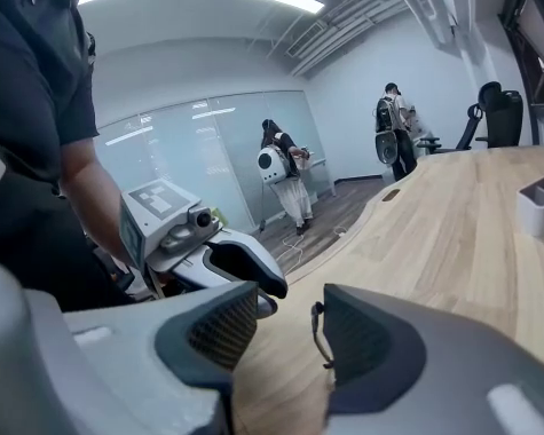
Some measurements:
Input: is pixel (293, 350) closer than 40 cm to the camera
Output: Yep.
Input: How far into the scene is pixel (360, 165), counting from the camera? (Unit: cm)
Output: 334
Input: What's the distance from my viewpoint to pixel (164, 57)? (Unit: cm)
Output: 192
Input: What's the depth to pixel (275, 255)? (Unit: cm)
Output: 206
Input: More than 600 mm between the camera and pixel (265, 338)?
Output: Nope.
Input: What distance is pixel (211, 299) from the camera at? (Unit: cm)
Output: 8
